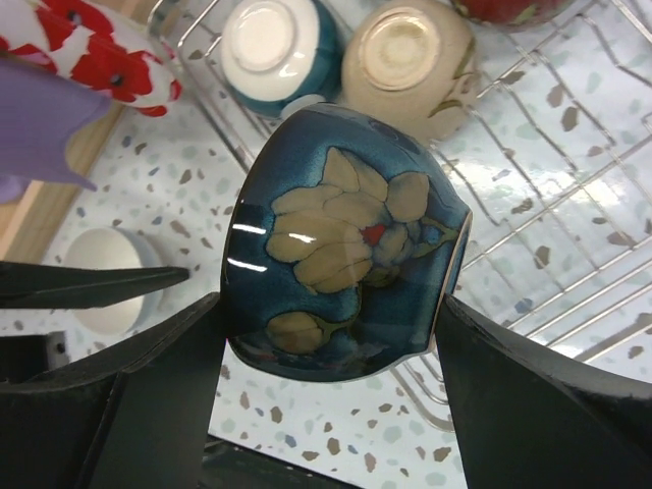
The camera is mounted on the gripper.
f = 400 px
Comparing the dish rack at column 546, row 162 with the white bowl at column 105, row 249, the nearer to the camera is the dish rack.
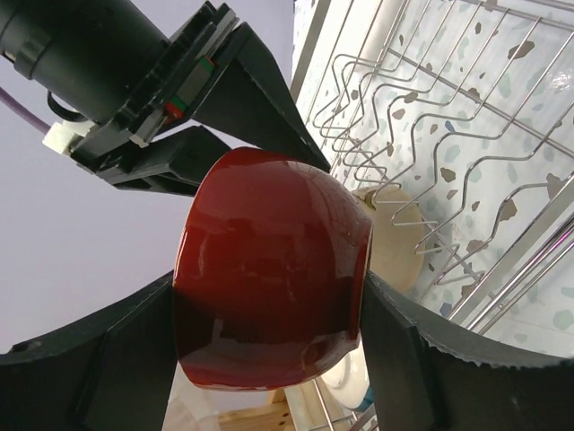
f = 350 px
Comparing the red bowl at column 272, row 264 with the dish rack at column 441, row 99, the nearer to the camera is the red bowl.
